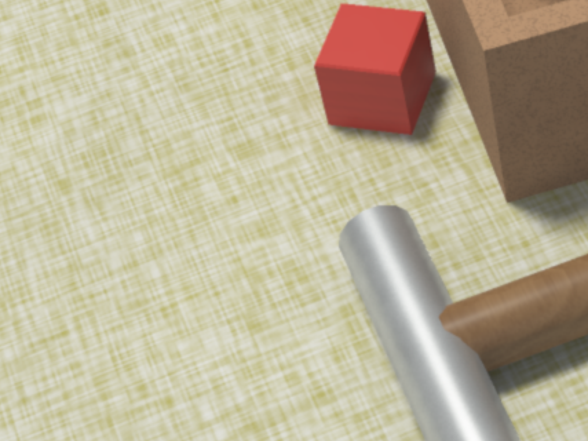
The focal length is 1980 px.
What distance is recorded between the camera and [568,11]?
636mm

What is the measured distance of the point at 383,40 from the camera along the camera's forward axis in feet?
2.310

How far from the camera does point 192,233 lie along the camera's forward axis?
2.312 feet

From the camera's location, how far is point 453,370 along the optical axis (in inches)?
24.12

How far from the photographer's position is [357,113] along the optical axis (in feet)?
2.349

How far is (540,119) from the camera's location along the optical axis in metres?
0.660

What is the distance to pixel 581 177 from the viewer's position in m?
0.686

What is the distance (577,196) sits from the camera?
68.4 cm

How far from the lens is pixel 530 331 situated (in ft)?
2.052
